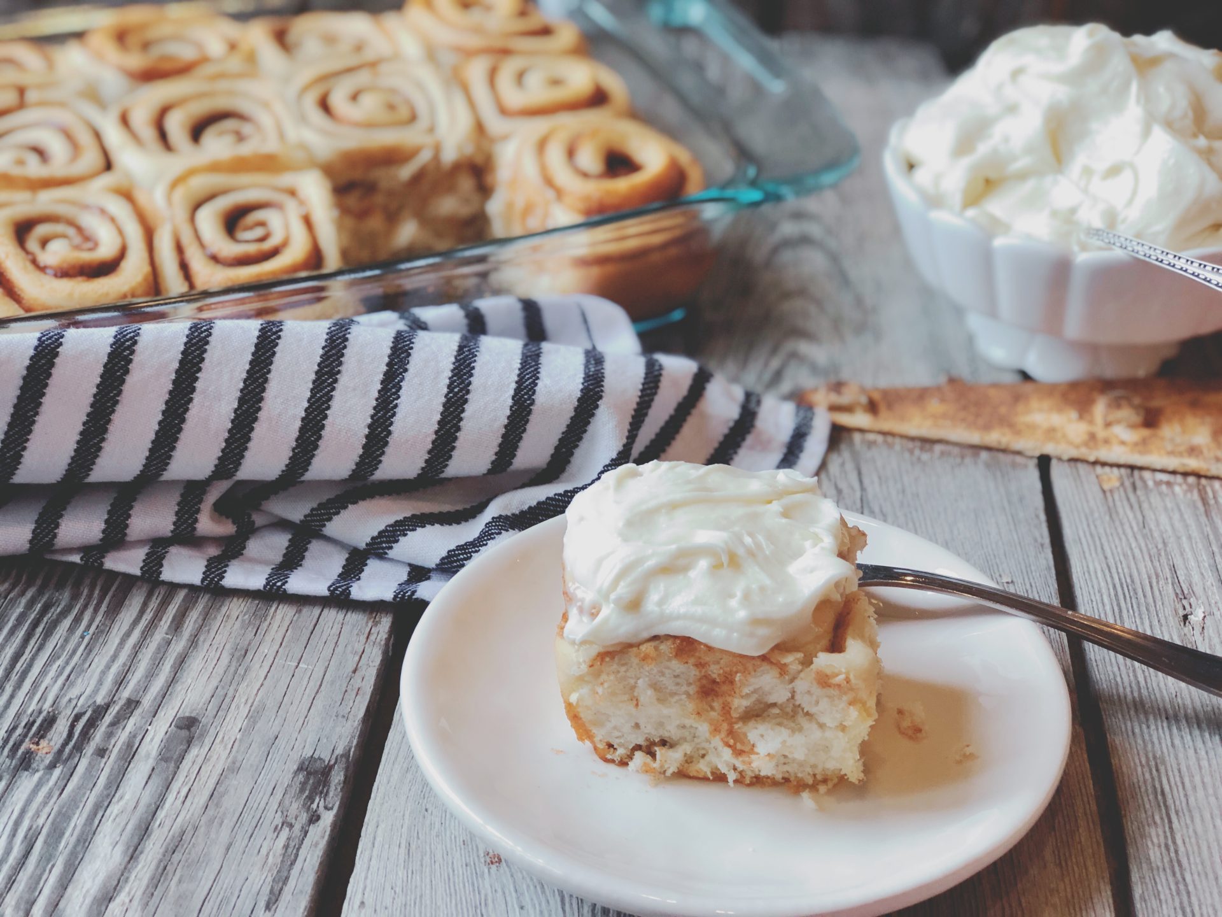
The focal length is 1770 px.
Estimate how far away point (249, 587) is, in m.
0.50
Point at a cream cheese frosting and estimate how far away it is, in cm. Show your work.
Pixel: (701, 555)
Endpoints: (566, 560), (844, 546)
Apparent span = √((844 - 566)² + (560 - 546)²) = 278 px
Physical span ≈ 6.6 cm
Distance from the camera = focal length × physical span / apparent span = 1770 × 6.6 / 278 = 42.0 cm
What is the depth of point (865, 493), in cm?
53.8
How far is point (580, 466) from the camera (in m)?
0.52
